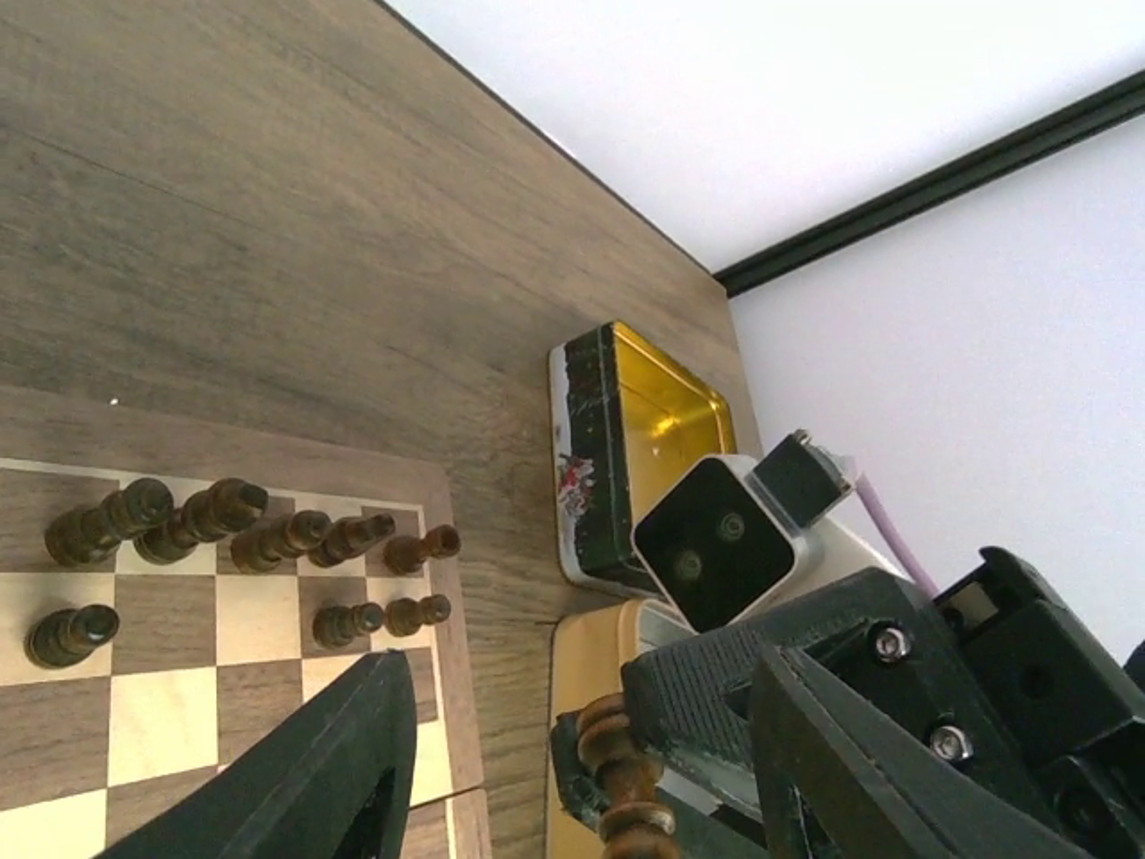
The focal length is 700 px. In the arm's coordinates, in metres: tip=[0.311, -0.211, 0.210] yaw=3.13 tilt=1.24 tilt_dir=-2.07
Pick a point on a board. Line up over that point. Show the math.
Board: at (110, 738)
Where the gripper would land: (57, 776)
Offset right in the image ≈ 0.010 m
Offset up in the image ≈ 0.010 m
Image right, in the arm's axes = (cos(yaw), sin(yaw)) = (cos(3.13), sin(3.13)) = (-1.000, 0.012)
Image up, in the arm's axes = (-sin(yaw), cos(yaw)) = (-0.012, -1.000)
Move = offset right × image right + offset up × image up = 0.010 × (-1.000, 0.012) + 0.010 × (-0.012, -1.000) = (-0.010, -0.010) m
Goal = tip + move = (0.311, -0.211) + (-0.010, -0.010) = (0.301, -0.221) m
Length of the move = √((-0.010)² + (-0.010)²) = 0.014 m
Lined up to begin with (within 0.02 m)? 0.014 < 0.02, so yes
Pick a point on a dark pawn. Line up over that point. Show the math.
Dark pawn: at (68, 634)
Where the gripper would land: (57, 776)
Offset right in the image ≈ -0.016 m
Offset up in the image ≈ 0.030 m
Image right, in the arm's axes = (cos(yaw), sin(yaw)) = (cos(3.13), sin(3.13)) = (-1.000, 0.012)
Image up, in the arm's axes = (-sin(yaw), cos(yaw)) = (-0.012, -1.000)
Move = offset right × image right + offset up × image up = -0.016 × (-1.000, 0.012) + 0.030 × (-0.012, -1.000) = (0.016, -0.030) m
Goal = tip + move = (0.311, -0.211) + (0.016, -0.030) = (0.327, -0.241) m
Length of the move = √(0.016² + (-0.030)²) = 0.034 m
Lined up to begin with (within 0.02 m)? 0.034 ≥ 0.02, so no
